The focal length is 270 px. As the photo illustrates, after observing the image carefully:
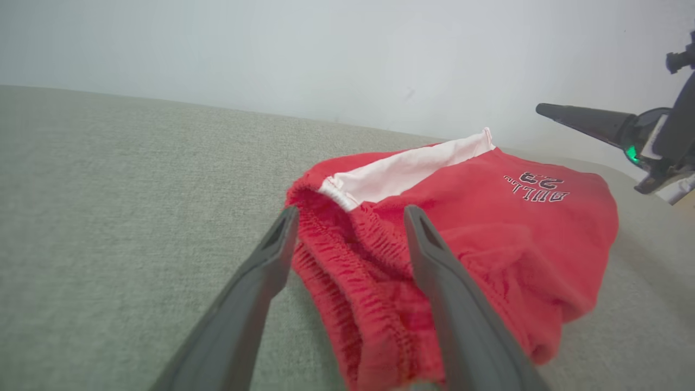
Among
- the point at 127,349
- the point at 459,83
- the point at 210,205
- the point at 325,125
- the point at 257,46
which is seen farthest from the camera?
the point at 459,83

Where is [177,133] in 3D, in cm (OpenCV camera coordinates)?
(-13.3, -5.8, 20.3)

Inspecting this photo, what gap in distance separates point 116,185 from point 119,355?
10.0 cm

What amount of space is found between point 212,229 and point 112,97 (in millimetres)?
190

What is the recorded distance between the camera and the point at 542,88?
490mm

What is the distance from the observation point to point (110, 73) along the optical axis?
34.7 centimetres

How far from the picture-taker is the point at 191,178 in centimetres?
16.8

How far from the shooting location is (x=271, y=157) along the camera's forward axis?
0.683 ft

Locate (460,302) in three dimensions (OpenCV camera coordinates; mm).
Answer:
(29, 24, 67)

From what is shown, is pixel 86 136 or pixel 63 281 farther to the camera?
pixel 86 136

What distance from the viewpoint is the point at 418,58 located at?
1.358 ft

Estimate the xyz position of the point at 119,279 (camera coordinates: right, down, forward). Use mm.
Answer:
(-102, 32, 113)

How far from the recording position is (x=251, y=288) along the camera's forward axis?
72 mm

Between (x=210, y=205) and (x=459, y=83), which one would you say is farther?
(x=459, y=83)

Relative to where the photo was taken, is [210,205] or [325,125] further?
[325,125]

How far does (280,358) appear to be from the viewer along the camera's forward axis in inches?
4.30

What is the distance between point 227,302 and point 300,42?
401 mm

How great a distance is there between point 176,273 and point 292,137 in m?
0.159

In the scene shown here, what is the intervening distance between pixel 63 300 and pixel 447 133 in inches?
21.93

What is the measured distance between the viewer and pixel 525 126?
0.543m

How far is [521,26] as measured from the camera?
407mm

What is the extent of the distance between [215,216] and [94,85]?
0.391 meters

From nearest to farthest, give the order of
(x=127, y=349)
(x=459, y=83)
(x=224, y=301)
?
(x=224, y=301) → (x=127, y=349) → (x=459, y=83)
